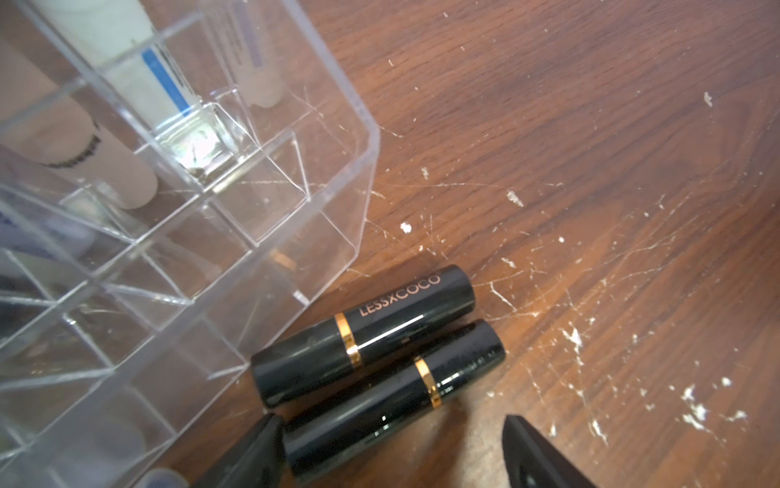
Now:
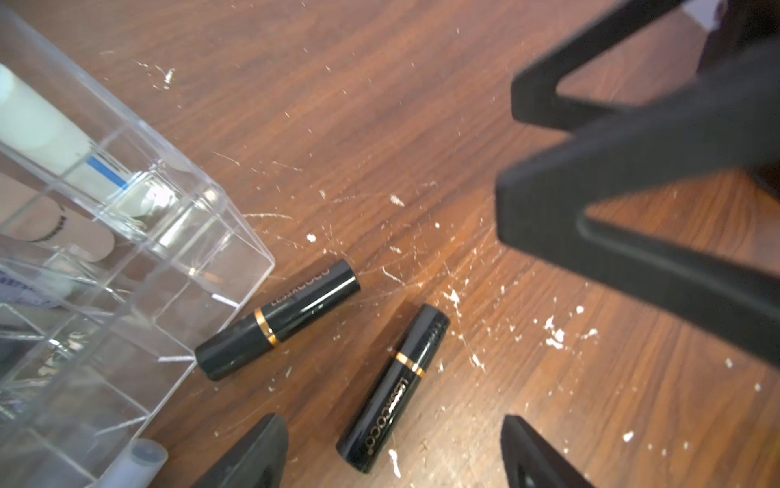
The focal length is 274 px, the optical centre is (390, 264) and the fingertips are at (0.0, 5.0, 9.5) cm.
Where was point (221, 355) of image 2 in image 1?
[286, 369]
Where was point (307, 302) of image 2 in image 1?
[407, 316]
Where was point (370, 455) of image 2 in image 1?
out of view
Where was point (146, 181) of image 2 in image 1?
[202, 116]
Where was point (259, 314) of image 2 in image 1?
[342, 321]
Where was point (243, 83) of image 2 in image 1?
[341, 13]
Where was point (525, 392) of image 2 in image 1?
[654, 481]
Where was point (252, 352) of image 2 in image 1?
[325, 372]
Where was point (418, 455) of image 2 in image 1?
out of view
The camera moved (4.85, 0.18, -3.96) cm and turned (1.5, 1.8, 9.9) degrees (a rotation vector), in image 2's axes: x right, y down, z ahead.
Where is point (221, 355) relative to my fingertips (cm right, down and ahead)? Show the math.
Same point in image 1: (286, 369)
Lens distortion: small
Corrected for the turn = (286, 369) rotated by (-1.5, -1.8, -9.9) degrees = (296, 396)
Shift in x = 296 - 221 = 75 px
Pixels from centre = 296 - 390 = -94 px
Depth = (focal length * move right - pixels from centre * move ahead) / shift = (274 * 4.85 - (-94) * (-3.96)) / 75 = (1328.9 - 372.24) / 75 = 956.66 / 75 = 12.8 cm
Right of the camera ~ -7.9 cm
Down from the camera ~ 3.9 cm
From the fingertips = (right, down, depth) - fingertips = (-7.9, 3.9, 12.8) - (0.0, 5.0, 9.5) = (-7.9, -1.1, 3.3) cm
Between the fingers? no
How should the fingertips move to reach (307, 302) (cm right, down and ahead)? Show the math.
Same point in image 1: (407, 316)
Lens distortion: small
Corrected for the turn = (407, 316) rotated by (-1.5, -1.8, -9.9) degrees = (408, 320)
Shift in x = 408 - 307 = 101 px
Pixels from centre = 408 - 390 = 18 px
Depth = (focal length * move right - pixels from centre * move ahead) / shift = (274 * 4.85 - 18 * (-3.96)) / 101 = (1328.9 - (-71.28)) / 101 = 1400.18 / 101 = 13.9 cm
Right of the camera = (x - centre x) * depth / focal length = (307 - 390) * 13.9 / 274 = -4.2 cm
Down from the camera = (y - centre y) * depth / focal length = (302 - 264) * 13.9 / 274 = 1.9 cm
From the fingertips = (right, down, depth) - fingertips = (-4.2, 1.9, 13.9) - (0.0, 5.0, 9.5) = (-4.2, -3.1, 4.4) cm
Between the fingers? no
